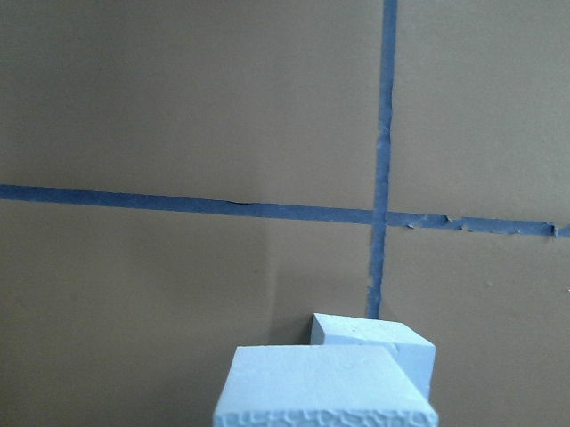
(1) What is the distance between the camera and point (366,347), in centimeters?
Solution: About 18.0 cm
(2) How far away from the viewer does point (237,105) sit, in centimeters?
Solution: About 28.4 cm
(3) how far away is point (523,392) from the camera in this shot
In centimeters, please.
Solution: About 28.8 cm
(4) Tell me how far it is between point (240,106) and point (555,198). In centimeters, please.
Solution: About 23.3 cm
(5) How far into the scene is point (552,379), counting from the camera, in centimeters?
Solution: About 28.9 cm
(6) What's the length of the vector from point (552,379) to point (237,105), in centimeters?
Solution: About 29.2 cm
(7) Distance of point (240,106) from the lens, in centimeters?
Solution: About 28.4 cm
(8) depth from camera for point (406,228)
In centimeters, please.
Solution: About 28.7 cm
